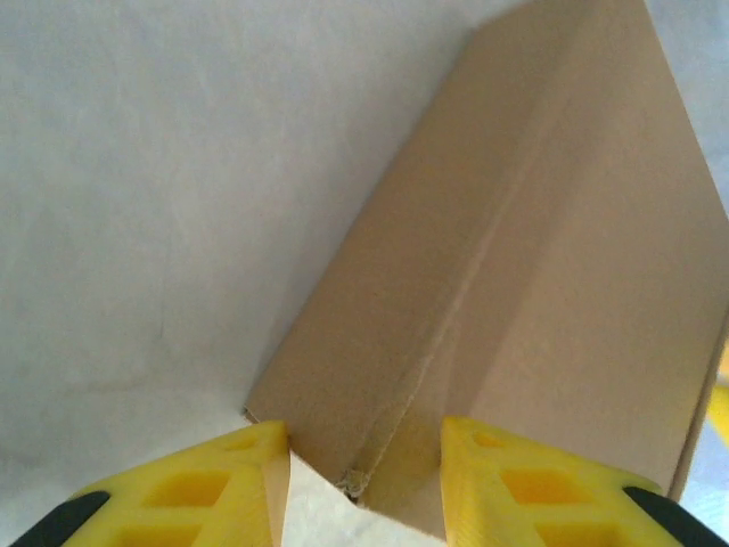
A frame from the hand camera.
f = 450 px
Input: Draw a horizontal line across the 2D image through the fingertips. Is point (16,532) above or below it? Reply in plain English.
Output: In the 2D image, point (16,532) is below the fingertips.
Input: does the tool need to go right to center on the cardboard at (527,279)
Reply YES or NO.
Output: YES
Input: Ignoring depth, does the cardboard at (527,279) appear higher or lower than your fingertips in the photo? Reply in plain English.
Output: In the photo, the cardboard at (527,279) appears higher than the fingertips.
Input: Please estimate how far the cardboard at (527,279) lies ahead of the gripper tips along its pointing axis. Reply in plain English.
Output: Looking down the gripper's axis, the fingertips are behind the cardboard at (527,279) by 2.6cm.
